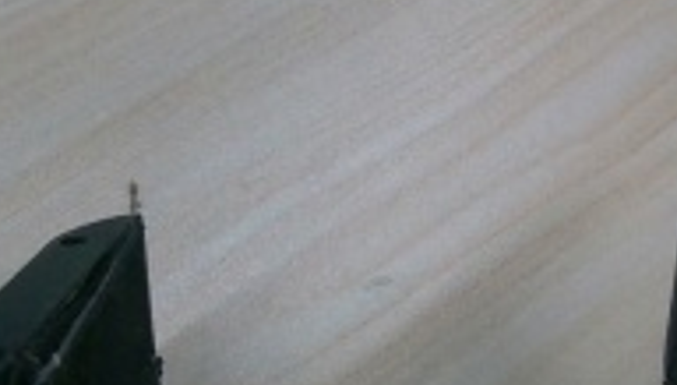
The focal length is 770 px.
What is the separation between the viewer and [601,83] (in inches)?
5.64

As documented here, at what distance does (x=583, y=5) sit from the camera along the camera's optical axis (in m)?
0.15

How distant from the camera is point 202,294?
12.0 cm

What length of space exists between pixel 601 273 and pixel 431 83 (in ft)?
0.15

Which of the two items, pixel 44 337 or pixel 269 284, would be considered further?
pixel 269 284

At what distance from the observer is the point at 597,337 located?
0.400 feet

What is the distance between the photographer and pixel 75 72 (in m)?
0.14

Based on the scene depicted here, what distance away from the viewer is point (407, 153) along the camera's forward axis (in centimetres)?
13.4

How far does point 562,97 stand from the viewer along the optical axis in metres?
0.14

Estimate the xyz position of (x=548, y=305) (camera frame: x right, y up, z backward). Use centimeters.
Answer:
(3.4, -1.8, -12.4)

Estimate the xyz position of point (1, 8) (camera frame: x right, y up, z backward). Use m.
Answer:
(-0.062, 0.034, -0.141)

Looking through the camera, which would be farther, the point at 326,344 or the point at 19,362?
the point at 326,344

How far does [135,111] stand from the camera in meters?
0.13

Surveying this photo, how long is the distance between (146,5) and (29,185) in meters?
0.04

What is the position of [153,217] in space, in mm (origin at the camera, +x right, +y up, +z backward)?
(-30, -4, -126)

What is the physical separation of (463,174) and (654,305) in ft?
0.12

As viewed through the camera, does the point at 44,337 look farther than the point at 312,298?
No

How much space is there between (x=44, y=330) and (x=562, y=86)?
106 millimetres

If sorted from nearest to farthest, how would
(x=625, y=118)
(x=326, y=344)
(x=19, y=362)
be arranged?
(x=19, y=362) < (x=326, y=344) < (x=625, y=118)

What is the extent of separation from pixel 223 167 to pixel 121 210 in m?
0.02

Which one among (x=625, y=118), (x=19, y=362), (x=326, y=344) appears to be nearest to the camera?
(x=19, y=362)

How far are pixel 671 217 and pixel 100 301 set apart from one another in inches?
3.93

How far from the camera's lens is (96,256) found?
0.08 metres
